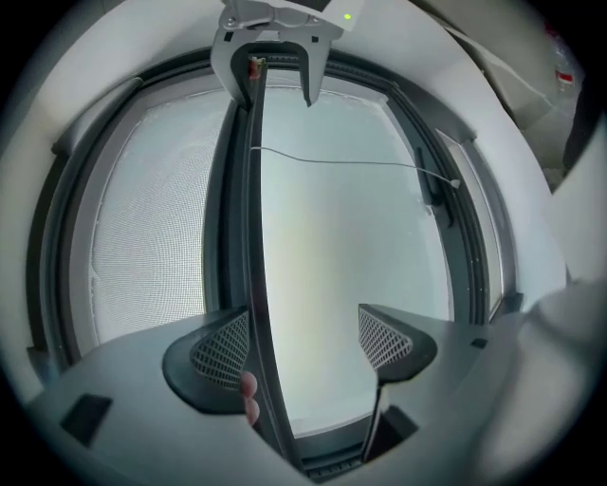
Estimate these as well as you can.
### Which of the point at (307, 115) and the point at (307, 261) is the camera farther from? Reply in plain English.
I'd go with the point at (307, 115).

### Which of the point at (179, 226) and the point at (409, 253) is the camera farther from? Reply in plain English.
I'd go with the point at (409, 253).

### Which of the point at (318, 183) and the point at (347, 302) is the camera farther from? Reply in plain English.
I'd go with the point at (318, 183).

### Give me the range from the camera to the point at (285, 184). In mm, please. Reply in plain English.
It's 207 mm away.

